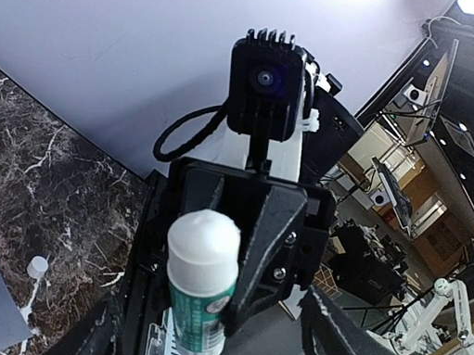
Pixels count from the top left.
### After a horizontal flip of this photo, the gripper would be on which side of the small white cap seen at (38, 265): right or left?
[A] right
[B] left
B

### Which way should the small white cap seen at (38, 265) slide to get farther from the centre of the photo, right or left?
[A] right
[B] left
B

